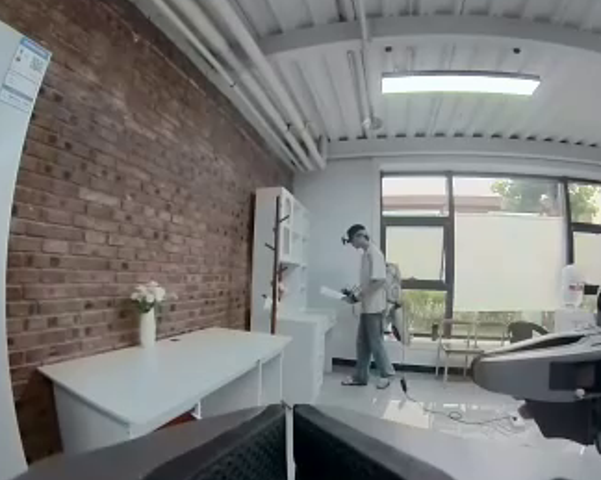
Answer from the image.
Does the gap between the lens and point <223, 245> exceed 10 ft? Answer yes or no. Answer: No.
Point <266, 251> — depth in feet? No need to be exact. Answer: About 8 ft.
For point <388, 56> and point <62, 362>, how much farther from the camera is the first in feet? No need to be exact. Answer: About 4 ft.
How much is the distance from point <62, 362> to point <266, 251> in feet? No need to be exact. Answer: About 6 ft.
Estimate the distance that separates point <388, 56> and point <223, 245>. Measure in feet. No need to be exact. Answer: About 7 ft.
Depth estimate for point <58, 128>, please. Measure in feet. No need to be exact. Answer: About 3 ft.
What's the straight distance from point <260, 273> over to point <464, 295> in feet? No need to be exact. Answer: About 9 ft.
